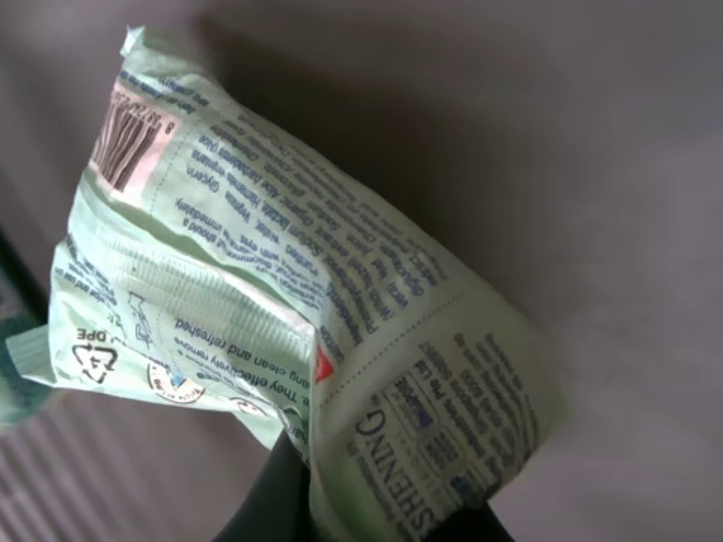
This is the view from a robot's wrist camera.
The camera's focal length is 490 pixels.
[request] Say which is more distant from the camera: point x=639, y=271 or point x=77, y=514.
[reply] point x=77, y=514
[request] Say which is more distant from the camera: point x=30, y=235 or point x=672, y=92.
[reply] point x=30, y=235
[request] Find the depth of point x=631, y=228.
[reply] 3.9 inches
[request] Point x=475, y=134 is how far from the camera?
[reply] 3.9 inches
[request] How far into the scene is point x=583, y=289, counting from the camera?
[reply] 4.1 inches
